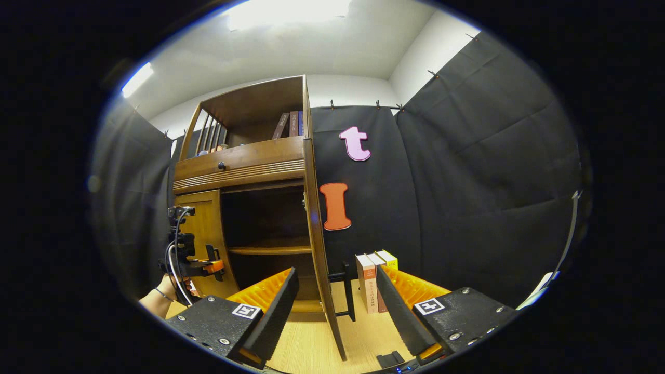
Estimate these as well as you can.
camera-to-point (348, 82) distance - 205 cm
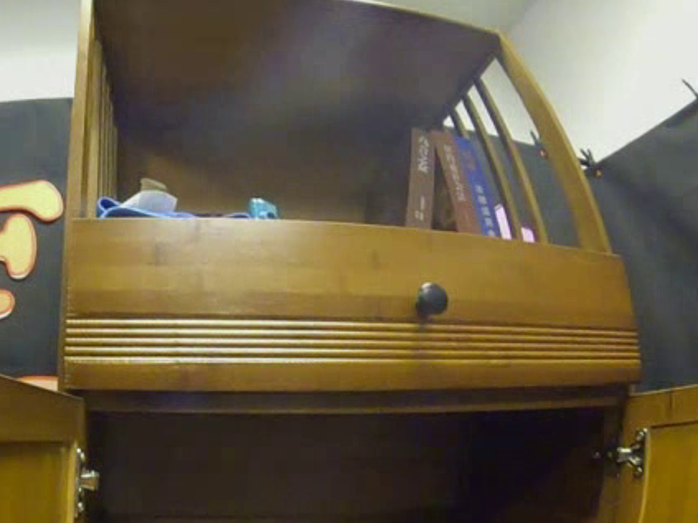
camera-to-wooden shoe cabinet at pixel (340, 322) distance - 40 cm
